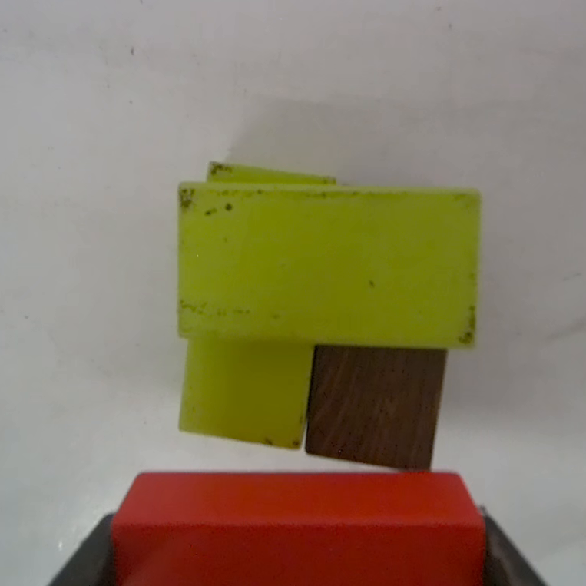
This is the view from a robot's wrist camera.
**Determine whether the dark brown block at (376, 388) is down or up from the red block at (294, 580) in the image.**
up

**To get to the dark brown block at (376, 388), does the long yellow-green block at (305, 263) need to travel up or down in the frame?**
down

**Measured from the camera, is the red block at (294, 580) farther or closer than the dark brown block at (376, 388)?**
closer

